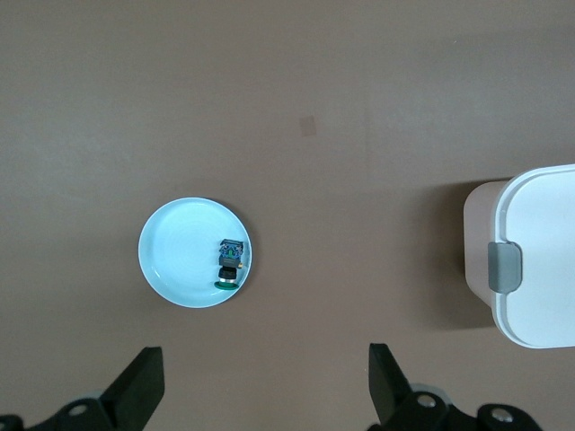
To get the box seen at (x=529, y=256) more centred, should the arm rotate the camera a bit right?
yes

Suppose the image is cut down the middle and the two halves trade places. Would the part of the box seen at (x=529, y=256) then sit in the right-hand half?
no

